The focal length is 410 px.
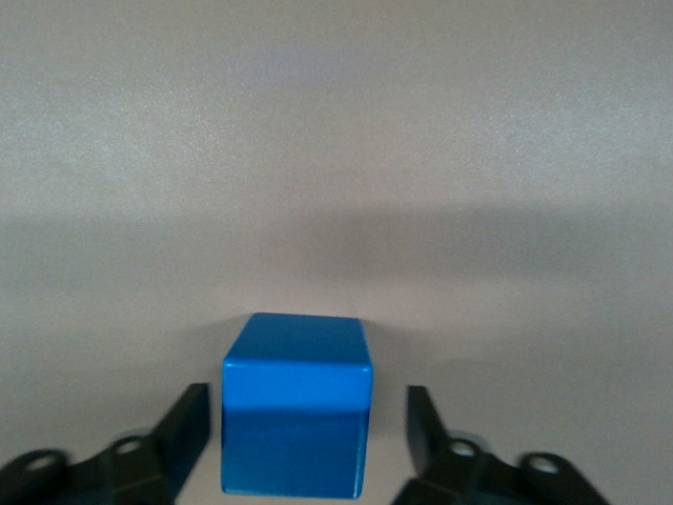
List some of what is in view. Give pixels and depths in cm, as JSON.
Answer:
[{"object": "blue block", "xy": [297, 416], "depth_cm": 13.1}]

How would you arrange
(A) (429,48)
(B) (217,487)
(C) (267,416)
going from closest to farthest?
(C) (267,416) < (A) (429,48) < (B) (217,487)

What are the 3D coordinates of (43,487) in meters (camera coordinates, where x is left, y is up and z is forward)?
(0.069, -0.055, 0.095)

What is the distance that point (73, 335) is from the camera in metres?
0.173

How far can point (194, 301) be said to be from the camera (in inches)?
6.80

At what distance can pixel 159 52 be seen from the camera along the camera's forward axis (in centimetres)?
15.7

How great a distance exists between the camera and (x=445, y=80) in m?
0.162

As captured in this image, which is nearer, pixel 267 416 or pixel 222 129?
pixel 267 416

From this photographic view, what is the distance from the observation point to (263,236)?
170 millimetres

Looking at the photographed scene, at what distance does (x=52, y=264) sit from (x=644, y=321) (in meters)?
0.258

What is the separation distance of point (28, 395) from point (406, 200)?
0.185 m

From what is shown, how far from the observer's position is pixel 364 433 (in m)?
0.134

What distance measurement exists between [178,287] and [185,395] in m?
0.049

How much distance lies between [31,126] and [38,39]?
1.30 inches

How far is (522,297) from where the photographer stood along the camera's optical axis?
177 millimetres

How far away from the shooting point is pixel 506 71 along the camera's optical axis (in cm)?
16.2

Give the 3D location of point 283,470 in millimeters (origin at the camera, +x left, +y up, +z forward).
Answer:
(18, -72, 134)

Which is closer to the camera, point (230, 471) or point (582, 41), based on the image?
point (230, 471)
